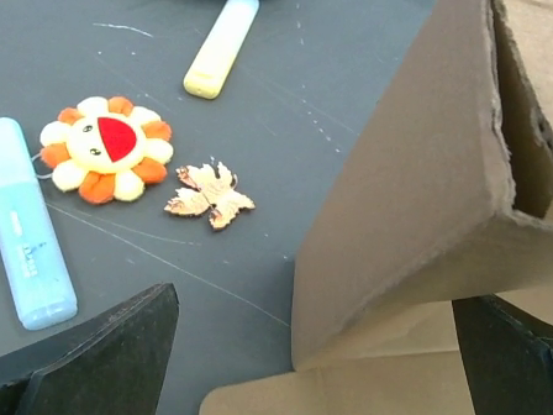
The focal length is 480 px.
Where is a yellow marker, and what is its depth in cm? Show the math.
Location: (211, 66)
Edge pixels: (207, 37), (237, 52)
Apparent span = sqrt((237 - 207)**2 + (52 - 37)**2) = 34 px
Real span ~ 2.2 cm
Depth = focal length * real span / apparent span = 480 * 2.2 / 34 = 31.1 cm
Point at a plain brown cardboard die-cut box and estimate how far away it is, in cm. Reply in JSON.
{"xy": [521, 164], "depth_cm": 8.1}
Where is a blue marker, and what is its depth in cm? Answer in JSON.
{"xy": [41, 288], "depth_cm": 20.9}
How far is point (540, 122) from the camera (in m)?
0.076
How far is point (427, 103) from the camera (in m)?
0.106
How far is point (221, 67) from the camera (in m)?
0.317
